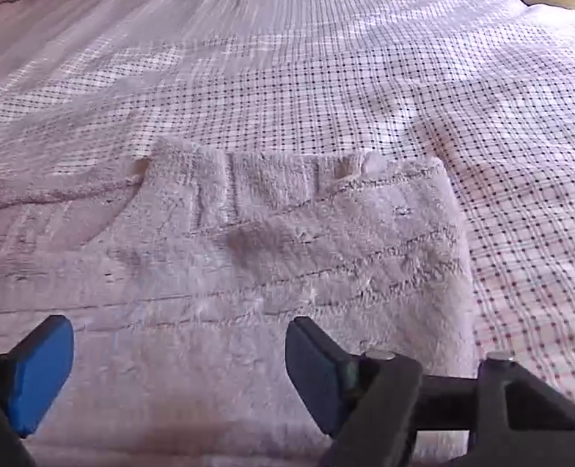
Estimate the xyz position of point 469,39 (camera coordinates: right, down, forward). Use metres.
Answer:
(0.164, -0.164, 0.440)

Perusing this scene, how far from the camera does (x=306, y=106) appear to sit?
1.286 ft

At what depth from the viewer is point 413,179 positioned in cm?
27.8

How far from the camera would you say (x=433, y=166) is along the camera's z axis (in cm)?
28.2

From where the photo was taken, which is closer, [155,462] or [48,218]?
[155,462]

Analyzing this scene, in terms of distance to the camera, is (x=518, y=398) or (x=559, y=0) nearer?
(x=518, y=398)

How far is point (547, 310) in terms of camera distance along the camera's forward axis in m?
0.21

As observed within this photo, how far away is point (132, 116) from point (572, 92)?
1.098ft

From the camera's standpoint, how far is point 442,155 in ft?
1.05

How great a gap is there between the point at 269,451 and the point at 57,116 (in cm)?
37.5

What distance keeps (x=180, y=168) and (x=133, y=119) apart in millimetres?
109

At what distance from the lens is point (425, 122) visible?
355 mm

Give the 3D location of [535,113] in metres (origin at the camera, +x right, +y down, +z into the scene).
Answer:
(0.172, -0.077, 0.340)

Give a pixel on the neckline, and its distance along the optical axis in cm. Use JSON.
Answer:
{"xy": [135, 174], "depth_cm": 33.7}

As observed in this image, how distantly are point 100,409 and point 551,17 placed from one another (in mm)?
555

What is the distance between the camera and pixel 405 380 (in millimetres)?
92

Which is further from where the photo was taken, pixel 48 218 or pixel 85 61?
pixel 85 61

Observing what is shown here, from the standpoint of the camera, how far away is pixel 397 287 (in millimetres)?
222
